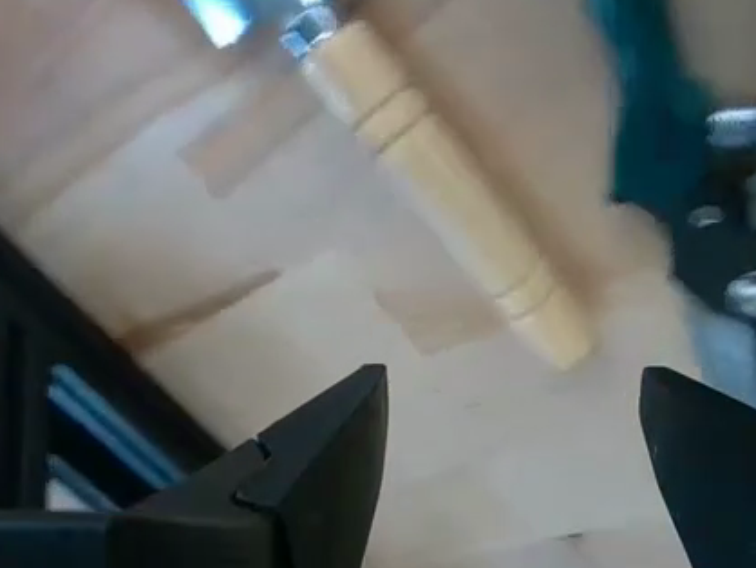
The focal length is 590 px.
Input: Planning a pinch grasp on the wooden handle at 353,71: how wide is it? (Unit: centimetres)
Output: about 1.6 centimetres
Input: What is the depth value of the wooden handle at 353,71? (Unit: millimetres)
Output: about 128 millimetres
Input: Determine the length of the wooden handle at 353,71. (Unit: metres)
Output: about 0.100 metres
